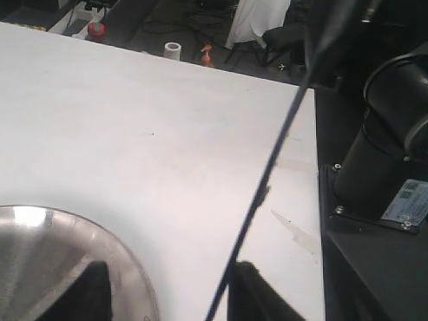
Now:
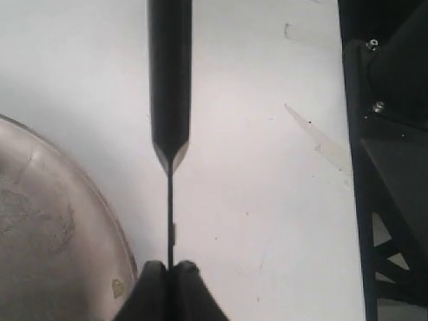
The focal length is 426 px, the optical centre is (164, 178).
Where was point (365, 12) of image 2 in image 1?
[337, 146]
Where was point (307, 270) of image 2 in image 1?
hidden
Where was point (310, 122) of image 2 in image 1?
[290, 221]
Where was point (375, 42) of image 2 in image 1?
[338, 166]
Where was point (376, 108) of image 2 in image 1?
[337, 210]
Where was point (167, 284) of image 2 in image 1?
on the gripper
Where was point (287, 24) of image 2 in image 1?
[276, 157]
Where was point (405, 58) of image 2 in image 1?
[351, 175]
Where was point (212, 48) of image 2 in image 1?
[219, 174]
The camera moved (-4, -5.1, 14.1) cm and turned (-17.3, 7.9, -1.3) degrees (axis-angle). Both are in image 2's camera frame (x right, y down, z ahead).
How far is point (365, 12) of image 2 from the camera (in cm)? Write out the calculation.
In image 1: (337, 146)
Lens distortion: small
With the camera's turn undone = (337, 146) rotated by (17.3, -7.9, 1.3) degrees = (283, 18)
Parallax in x = 283 − 365 = -82 px
Pixels from centre = 283 − 164 = 119 px
Depth = (focal length × move right − pixels from centre × move ahead) ÷ parallax = (426 × (-4) − 119 × 14.1) ÷ (-82) = (-1704 − 1677.9) ÷ (-82) = -3381.9 ÷ (-82) = 41.2 cm
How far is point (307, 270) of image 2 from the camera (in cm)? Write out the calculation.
In image 1: hidden, so can't triangulate
Estimated depth ≈ 26.4 cm
